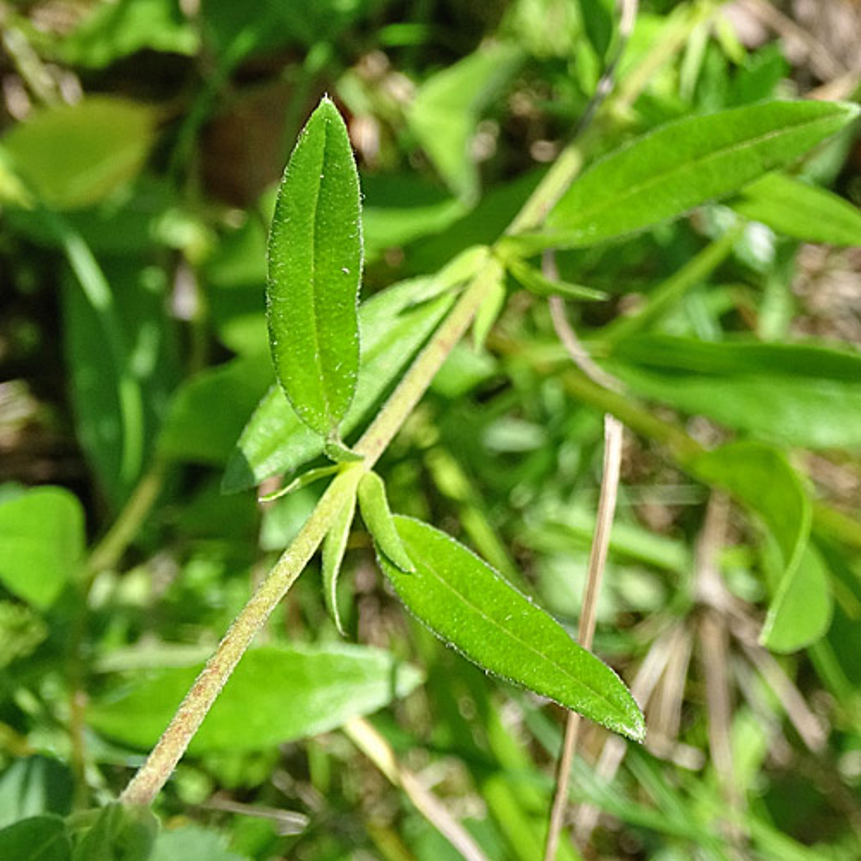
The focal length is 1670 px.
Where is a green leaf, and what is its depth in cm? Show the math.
Location: (315, 274)
Endpoints: (315, 429), (326, 99)
Apparent size = sqrt((326 - 315)^2 + (429 - 99)^2) = 330 px
Actual size: about 3.0 cm
Distance = focal length * actual size / apparent size = 1670 * 3.0 / 330 = 15.2 cm
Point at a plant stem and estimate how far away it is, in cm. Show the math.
Location: (238, 644)
Endpoints: (131, 803), (355, 469)
Apparent size = sqrt((355 - 131)^2 + (803 - 469)^2) = 402 px
Actual size: about 3.4 cm
Distance = focal length * actual size / apparent size = 1670 * 3.4 / 402 = 14.1 cm
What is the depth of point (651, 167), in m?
0.175
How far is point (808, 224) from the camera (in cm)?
19.1
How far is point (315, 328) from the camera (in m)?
0.153
